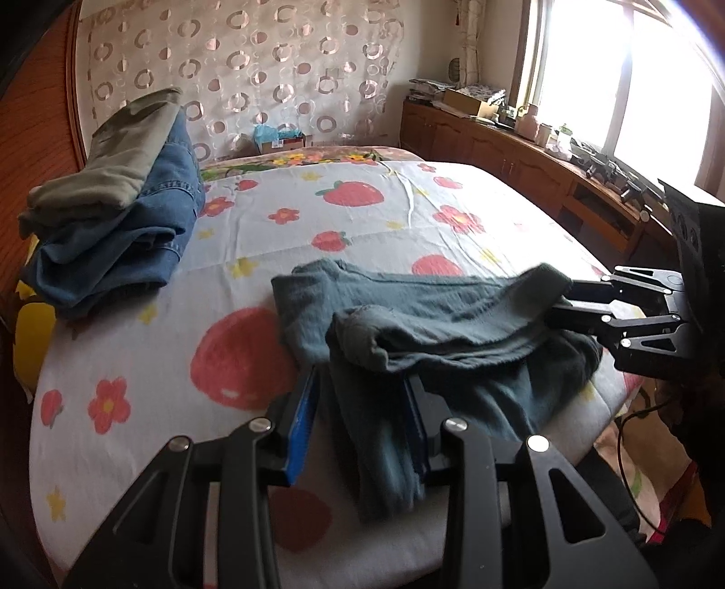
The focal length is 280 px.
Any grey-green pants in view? Yes.
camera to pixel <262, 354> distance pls ~16.8 centimeters.
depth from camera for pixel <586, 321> ~14.2 centimeters.
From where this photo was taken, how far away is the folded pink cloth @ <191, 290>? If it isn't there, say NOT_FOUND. NOT_FOUND
